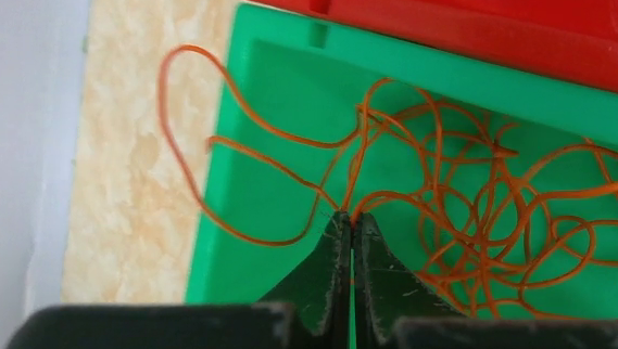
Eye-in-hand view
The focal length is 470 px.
what is distance of the spot at pixel <446, 23> to the camera
Use centimetres. A rough figure will do. -> 11
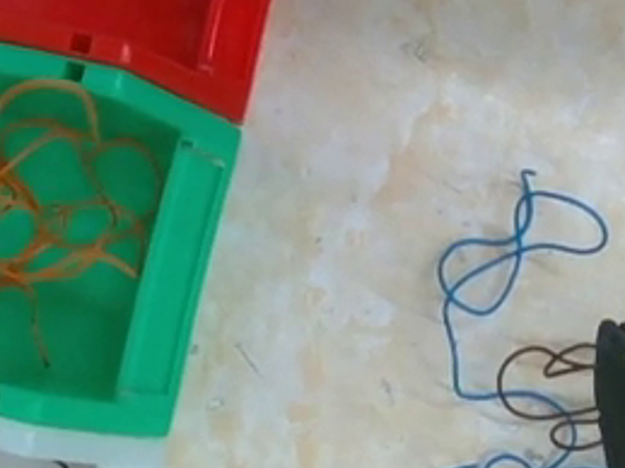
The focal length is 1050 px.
what is distance of the spot at pixel <462, 37> to the camera
Use centimetres. A rough figure will do. -> 44
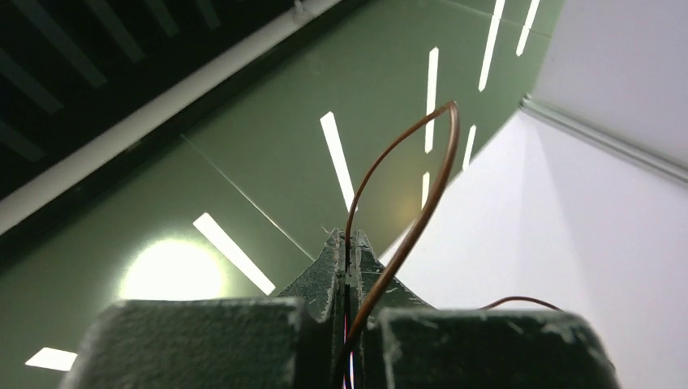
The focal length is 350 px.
what is distance of the spot at pixel <379, 82> to the camera
Use centimetres. A rough figure will do. -> 127
